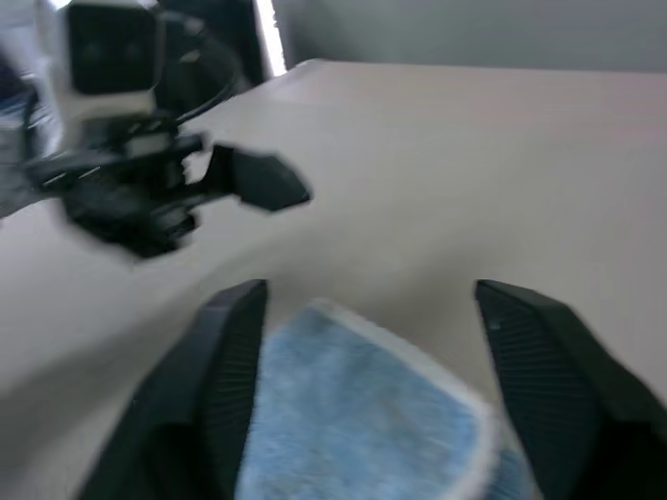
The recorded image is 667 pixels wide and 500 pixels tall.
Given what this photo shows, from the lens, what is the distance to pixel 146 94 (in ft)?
0.68

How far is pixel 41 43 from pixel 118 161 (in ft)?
0.20

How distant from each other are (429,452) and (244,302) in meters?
0.14

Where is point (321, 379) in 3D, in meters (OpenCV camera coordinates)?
(-0.003, 0.072, 0.229)

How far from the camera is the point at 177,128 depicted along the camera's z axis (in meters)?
0.22

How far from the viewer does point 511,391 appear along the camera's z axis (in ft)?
0.28

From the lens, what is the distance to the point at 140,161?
202mm

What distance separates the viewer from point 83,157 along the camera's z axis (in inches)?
7.68

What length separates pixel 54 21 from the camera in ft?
0.57

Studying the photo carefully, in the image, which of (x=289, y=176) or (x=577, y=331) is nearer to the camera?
(x=577, y=331)

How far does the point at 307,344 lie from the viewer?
25.1 cm

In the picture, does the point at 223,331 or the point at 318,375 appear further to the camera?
the point at 318,375

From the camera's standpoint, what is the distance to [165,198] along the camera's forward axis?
0.704ft

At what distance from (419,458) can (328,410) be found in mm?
53

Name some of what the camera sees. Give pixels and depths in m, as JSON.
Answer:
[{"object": "towel", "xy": [366, 427], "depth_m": 0.202}]

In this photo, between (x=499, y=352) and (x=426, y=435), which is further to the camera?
(x=426, y=435)

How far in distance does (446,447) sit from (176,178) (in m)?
0.19

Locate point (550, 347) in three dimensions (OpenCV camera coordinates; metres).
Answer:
(0.038, 0.017, 0.071)
